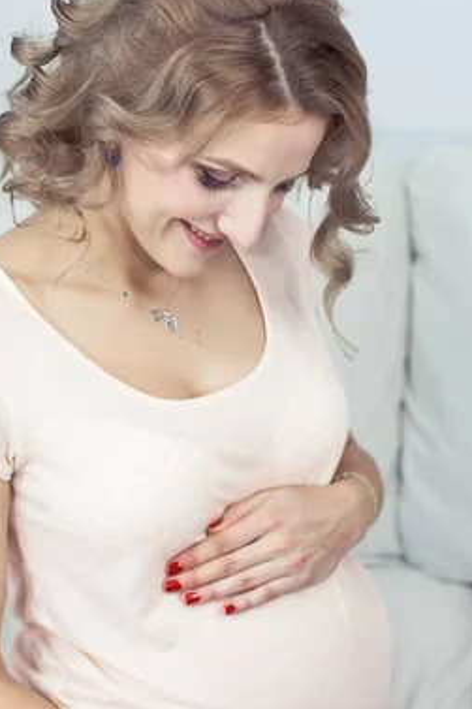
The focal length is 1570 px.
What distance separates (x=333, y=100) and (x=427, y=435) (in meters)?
0.81

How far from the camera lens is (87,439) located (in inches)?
47.3

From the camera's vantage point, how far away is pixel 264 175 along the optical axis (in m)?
1.19

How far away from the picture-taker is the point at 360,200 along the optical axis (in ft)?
4.58

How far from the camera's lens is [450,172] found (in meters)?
1.91

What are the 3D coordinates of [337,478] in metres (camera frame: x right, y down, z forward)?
(0.10, 0.12, 1.48)

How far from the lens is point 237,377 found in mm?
1329

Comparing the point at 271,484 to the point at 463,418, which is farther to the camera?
the point at 463,418

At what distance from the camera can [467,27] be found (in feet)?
6.75

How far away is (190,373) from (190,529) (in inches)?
5.4

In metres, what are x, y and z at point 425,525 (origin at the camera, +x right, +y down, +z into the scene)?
(0.24, 0.21, 1.94)

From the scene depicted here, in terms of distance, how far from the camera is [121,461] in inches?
47.4

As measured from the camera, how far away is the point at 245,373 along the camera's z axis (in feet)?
4.39

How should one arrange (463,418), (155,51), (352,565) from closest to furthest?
(155,51)
(352,565)
(463,418)

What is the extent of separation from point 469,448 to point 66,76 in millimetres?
860

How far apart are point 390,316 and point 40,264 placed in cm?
74

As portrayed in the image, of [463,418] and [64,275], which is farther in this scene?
[463,418]

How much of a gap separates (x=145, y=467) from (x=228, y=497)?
0.34ft

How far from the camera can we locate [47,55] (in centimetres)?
127

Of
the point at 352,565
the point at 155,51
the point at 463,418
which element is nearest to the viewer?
the point at 155,51

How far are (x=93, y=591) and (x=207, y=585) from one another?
0.30ft

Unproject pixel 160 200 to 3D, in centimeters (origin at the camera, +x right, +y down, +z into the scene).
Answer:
(-6, -12, 121)
